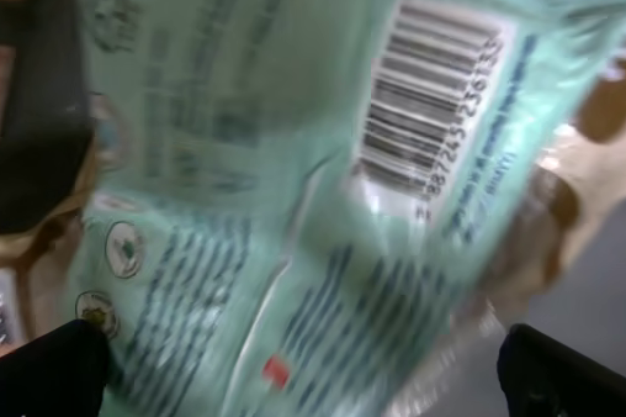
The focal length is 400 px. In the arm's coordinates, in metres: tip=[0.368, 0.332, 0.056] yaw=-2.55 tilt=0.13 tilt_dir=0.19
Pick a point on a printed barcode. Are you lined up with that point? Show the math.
Printed barcode: pixel (429, 100)
Spot straight below the gripper: (289, 343)
Offset right in the image: about 0.022 m
Offset up in the image: about 0.060 m
Image right, in the arm's axes = (cos(yaw), sin(yaw)) = (cos(-2.55), sin(-2.55)) = (-0.830, -0.558)
Image up, in the arm's axes = (-sin(yaw), cos(yaw)) = (0.558, -0.830)
Move = offset right * image right + offset up * image up = 0.022 * (-0.830, -0.558) + 0.060 * (0.558, -0.830) = (0.015, -0.062) m
Target = tip + move = (0.368, 0.332) + (0.015, -0.062) = (0.383, 0.270) m
Length of the move = sqrt(0.015^2 + (-0.062)^2) = 0.064 m
Lined up (within 0.02 m)? 0.064 >= 0.02, so no
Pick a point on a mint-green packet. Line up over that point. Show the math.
Mint-green packet: pixel (266, 214)
Spot straight below the gripper: (289, 343)
Offset right in the image: about -0.003 m
Offset up in the image: about 0.038 m
Image right, in the arm's axes = (cos(yaw), sin(yaw)) = (cos(-2.55), sin(-2.55)) = (-0.830, -0.558)
Image up, in the arm's axes = (-sin(yaw), cos(yaw)) = (0.558, -0.830)
Move = offset right * image right + offset up * image up = -0.003 * (-0.830, -0.558) + 0.038 * (0.558, -0.830) = (0.024, -0.030) m
Target = tip + move = (0.368, 0.332) + (0.024, -0.030) = (0.392, 0.302) m
Length of the move = sqrt(0.024^2 + (-0.030)^2) = 0.038 m
Lined up before moving (within 0.02 m)? 0.038 >= 0.02, so no
